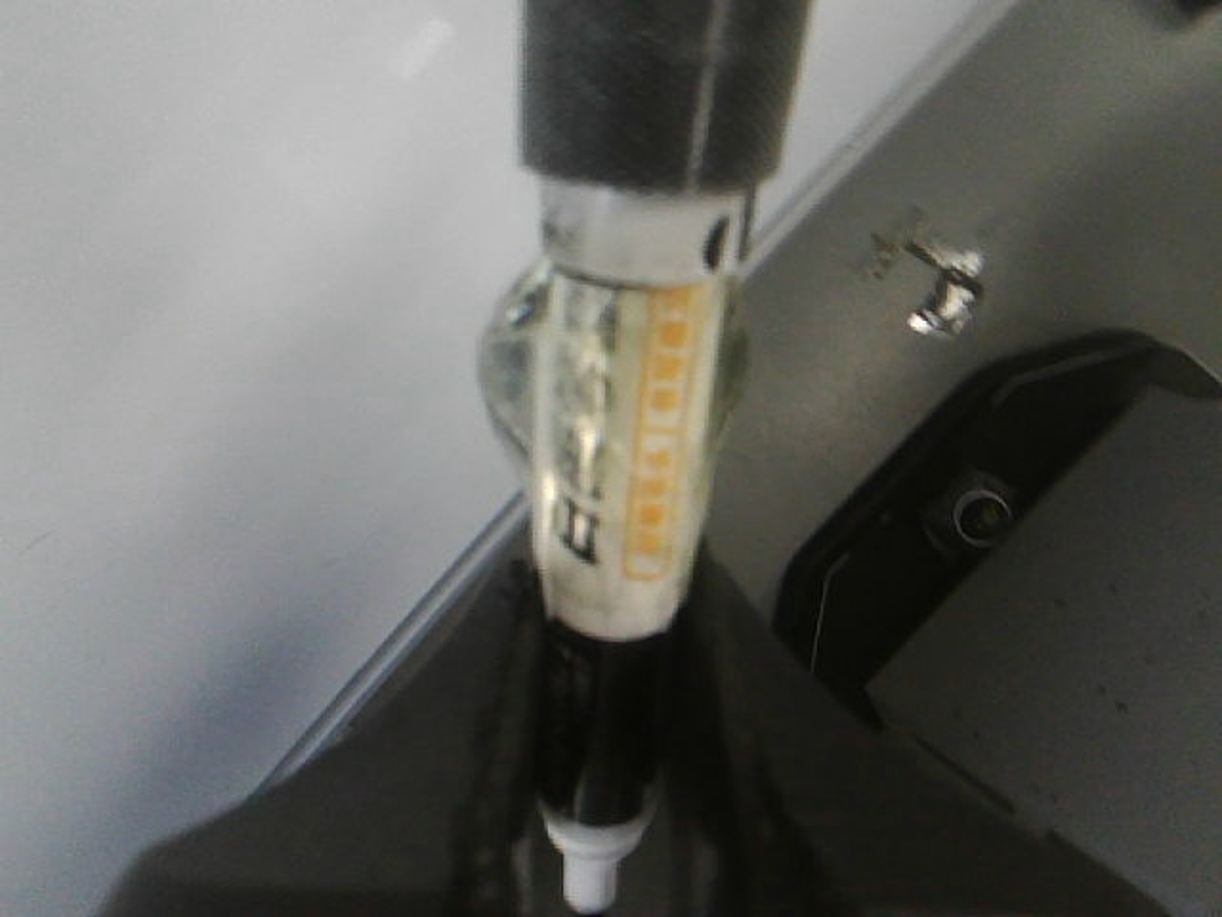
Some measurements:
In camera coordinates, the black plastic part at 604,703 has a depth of 10.7 cm.
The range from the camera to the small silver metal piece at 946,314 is 103.6 cm.
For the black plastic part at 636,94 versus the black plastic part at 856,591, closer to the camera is the black plastic part at 636,94.
